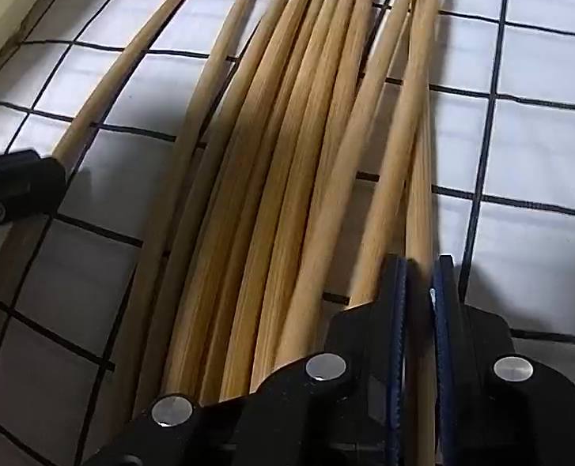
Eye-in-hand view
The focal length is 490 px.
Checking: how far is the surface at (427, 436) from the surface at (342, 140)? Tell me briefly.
Best guess: 8.8 cm.
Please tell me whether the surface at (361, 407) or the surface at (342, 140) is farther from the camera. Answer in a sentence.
That's the surface at (342, 140).
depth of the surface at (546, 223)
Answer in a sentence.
Its depth is about 12.4 cm.
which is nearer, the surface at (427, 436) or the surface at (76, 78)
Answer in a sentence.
The surface at (427, 436) sits closer.
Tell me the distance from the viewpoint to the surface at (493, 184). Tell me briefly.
13.3 cm.
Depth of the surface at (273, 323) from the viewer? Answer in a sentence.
It's roughly 12.3 cm from the lens.
